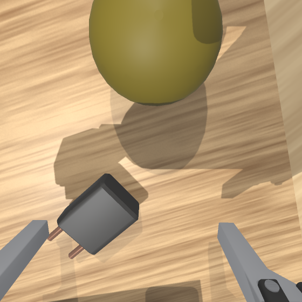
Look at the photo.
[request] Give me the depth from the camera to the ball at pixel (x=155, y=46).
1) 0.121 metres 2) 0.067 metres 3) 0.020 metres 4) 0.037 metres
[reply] 2
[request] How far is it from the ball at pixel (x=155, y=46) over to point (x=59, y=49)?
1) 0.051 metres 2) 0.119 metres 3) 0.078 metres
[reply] 3
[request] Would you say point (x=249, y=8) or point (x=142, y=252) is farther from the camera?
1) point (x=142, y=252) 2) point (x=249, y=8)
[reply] 1
